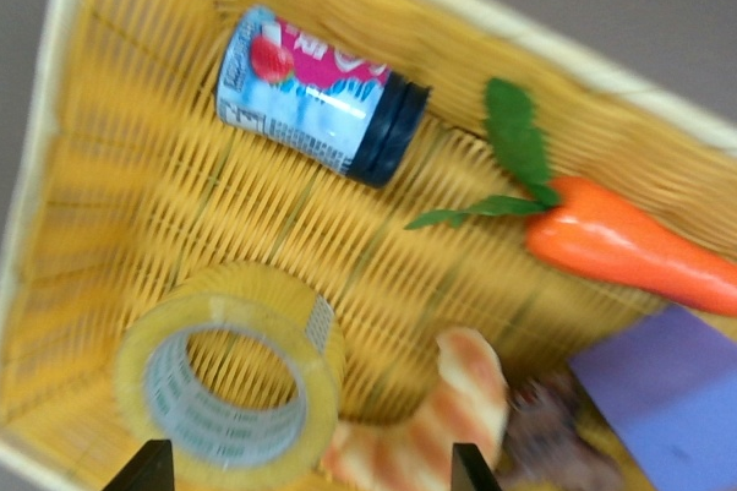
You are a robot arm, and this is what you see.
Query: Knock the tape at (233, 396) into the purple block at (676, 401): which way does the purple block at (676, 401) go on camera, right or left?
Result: right
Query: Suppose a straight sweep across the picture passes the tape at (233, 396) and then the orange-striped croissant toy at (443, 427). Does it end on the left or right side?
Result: right
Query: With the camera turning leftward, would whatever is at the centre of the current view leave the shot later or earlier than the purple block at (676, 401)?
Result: later
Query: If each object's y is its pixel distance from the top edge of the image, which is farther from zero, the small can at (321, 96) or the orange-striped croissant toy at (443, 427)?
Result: the orange-striped croissant toy
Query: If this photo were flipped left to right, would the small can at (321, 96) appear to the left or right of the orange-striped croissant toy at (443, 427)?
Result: right
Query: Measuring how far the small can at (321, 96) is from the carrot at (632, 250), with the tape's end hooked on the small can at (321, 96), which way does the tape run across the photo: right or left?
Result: right
